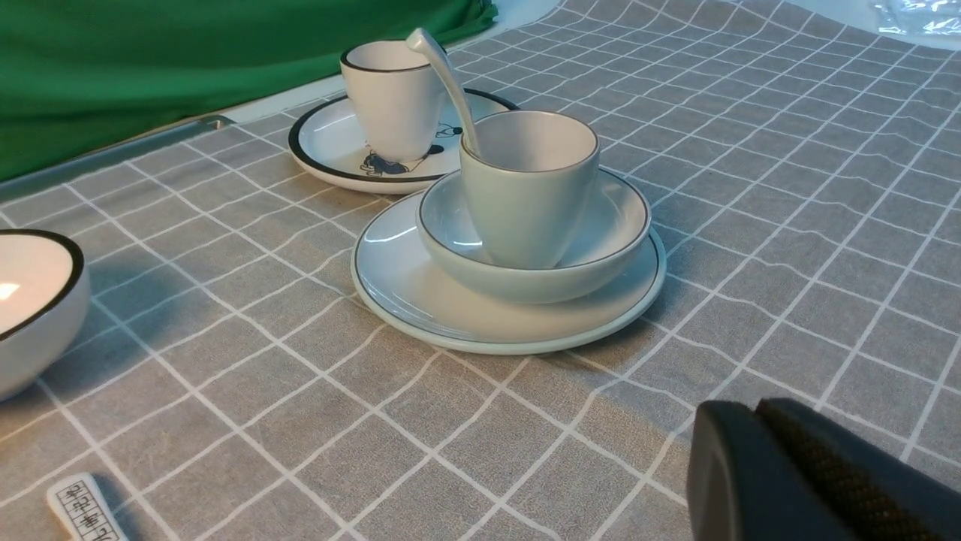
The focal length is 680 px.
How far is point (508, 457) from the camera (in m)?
0.298
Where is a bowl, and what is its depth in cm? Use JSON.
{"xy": [45, 282], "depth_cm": 34.7}
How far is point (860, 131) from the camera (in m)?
0.571
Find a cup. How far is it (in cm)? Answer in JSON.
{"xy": [528, 185], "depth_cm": 33.3}
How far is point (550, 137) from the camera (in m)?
0.381
